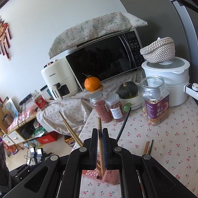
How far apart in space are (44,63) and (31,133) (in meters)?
0.768

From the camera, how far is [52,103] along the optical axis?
684 mm

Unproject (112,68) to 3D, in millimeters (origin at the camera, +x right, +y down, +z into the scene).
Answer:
(81, -187, 540)

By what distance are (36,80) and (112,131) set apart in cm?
94.4

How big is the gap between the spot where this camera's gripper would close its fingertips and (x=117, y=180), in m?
0.208

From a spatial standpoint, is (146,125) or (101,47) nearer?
(146,125)

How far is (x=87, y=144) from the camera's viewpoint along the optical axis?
0.284 ft

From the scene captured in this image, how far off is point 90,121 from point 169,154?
0.403 m

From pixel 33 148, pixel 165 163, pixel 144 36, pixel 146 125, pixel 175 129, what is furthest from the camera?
pixel 33 148

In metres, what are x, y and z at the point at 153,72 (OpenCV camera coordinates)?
(0.201, -0.101, 0.297)

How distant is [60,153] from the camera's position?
2.462 feet

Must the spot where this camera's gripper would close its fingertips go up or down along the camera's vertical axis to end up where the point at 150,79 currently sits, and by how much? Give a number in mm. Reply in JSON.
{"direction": "up", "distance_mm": 120}

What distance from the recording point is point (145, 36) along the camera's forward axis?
1.867 feet

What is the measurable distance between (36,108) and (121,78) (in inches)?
31.93

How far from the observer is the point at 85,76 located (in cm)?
55.1

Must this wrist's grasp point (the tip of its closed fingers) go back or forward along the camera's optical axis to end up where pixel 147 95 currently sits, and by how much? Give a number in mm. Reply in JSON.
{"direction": "forward", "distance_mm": 145}

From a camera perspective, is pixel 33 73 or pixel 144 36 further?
pixel 33 73

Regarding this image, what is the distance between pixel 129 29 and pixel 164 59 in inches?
11.99

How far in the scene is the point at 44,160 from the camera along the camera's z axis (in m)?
0.675

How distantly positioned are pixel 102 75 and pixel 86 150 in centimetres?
52.4

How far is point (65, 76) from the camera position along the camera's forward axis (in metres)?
0.608

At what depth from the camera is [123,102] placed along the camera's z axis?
1.298 feet

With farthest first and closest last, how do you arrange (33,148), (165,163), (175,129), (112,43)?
(33,148) > (112,43) > (175,129) > (165,163)

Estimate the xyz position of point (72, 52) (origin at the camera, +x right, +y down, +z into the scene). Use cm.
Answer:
(-14.9, -26.8, 47.3)

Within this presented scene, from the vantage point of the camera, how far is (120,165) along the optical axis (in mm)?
59

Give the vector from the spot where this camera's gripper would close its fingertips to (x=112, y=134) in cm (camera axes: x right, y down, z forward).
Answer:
(5.4, 9.5, 23.3)

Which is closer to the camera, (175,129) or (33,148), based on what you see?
(175,129)
